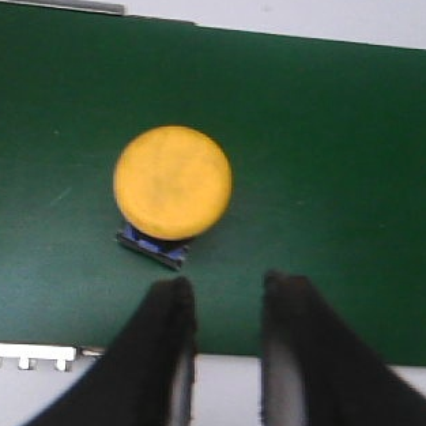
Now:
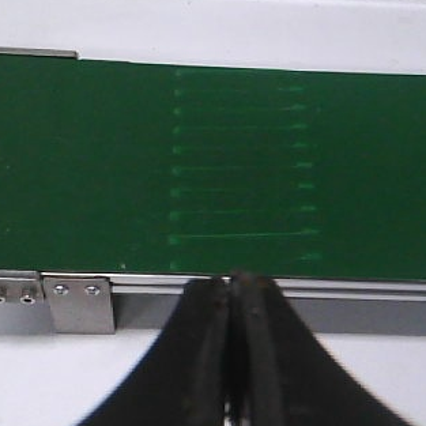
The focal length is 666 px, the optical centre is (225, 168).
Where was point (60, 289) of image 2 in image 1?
hidden
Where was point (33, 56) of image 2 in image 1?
[63, 8]
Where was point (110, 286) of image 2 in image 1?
hidden
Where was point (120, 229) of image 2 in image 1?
hidden
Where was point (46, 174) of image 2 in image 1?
[86, 202]
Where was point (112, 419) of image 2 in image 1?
on the gripper
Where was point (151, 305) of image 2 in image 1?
hidden
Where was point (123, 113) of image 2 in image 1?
[184, 109]
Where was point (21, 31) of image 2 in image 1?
out of view
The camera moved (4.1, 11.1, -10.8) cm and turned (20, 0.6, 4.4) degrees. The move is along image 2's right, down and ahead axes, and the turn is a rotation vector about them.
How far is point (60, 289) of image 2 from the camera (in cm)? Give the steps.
In image 1: hidden, so can't triangulate
Depth ≈ 33.7 cm
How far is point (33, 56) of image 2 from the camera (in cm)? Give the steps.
In image 1: (63, 8)
Lens distortion: small
Without the rotation = (63, 8) rotated by (-20, -0.6, -4.4) degrees = (56, 256)
Parallax in y = 256 − 56 = 200 px
Pixels from centre = 256 − 168 = 88 px
Depth = (focal length × move down − pixels from centre × move ahead) / parallax = (666 × 11.1 − 88 × (-10.8)) / 200 = (7392.6 − (-950.4)) / 200 = 8343 / 200 = 41.7 cm
